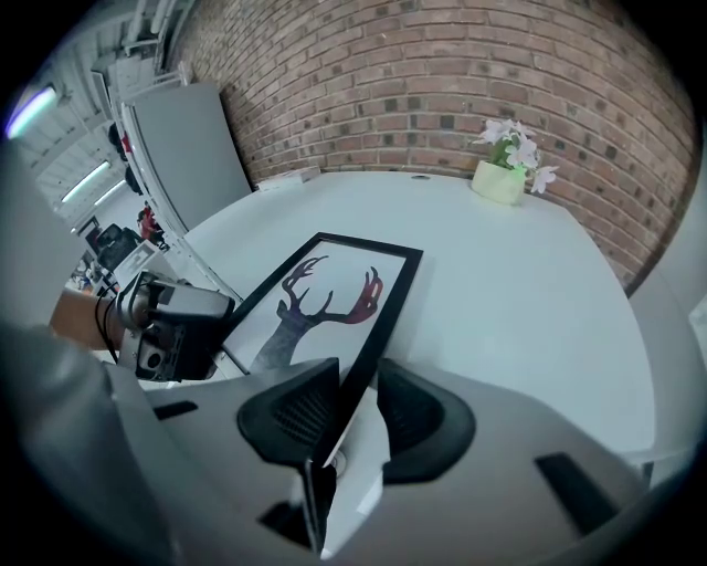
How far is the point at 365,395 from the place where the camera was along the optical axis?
111 millimetres

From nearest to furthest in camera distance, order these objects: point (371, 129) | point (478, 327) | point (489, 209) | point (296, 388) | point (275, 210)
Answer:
1. point (296, 388)
2. point (478, 327)
3. point (489, 209)
4. point (275, 210)
5. point (371, 129)

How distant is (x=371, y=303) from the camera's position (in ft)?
0.486

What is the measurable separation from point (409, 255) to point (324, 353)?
13.2 cm

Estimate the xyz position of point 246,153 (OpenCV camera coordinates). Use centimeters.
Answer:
(-73.6, -82.3, 81.9)

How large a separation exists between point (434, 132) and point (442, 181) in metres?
0.180

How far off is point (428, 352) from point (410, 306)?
0.145ft

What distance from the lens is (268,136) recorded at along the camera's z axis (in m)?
0.670

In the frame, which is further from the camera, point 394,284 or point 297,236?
point 297,236

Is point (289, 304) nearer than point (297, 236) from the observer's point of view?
Yes

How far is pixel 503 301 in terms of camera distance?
0.443 ft

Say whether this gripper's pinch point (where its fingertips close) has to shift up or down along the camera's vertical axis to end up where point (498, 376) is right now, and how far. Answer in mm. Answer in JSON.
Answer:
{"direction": "down", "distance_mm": 22}

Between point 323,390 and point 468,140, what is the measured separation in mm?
658

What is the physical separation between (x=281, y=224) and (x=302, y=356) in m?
0.284

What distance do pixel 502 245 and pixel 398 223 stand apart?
0.530 ft

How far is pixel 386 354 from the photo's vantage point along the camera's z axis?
127 millimetres

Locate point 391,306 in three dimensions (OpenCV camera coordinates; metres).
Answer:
(0.030, 0.026, 0.145)

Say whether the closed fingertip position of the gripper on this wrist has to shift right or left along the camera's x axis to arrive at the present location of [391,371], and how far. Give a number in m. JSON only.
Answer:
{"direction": "right", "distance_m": 0.026}

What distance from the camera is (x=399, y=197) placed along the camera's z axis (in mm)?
343

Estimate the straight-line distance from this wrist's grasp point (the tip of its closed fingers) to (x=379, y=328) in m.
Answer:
0.039

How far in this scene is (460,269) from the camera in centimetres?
17.3

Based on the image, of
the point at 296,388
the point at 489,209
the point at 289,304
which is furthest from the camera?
the point at 489,209

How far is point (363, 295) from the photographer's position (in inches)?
6.02

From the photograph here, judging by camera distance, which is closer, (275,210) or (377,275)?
(377,275)

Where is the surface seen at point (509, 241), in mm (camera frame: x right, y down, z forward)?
(229, -54, 196)

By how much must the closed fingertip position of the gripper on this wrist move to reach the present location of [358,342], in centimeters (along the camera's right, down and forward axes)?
(0.7, 0.0, 2.5)

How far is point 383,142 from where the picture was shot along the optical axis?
0.492 metres
